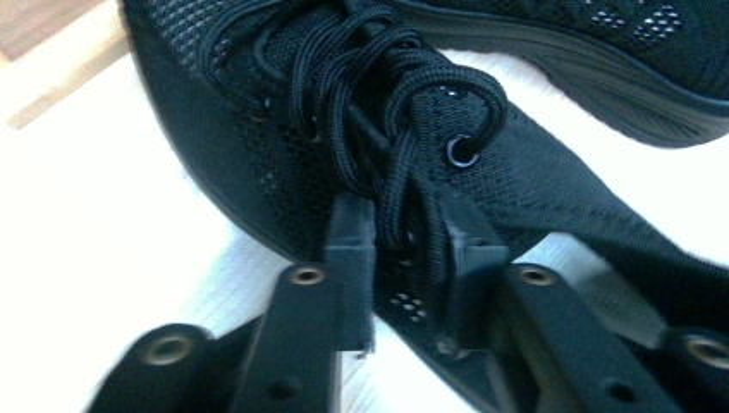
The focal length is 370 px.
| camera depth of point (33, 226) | 7 inches. |
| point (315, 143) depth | 5 inches. |
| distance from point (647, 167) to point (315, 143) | 7 inches. |
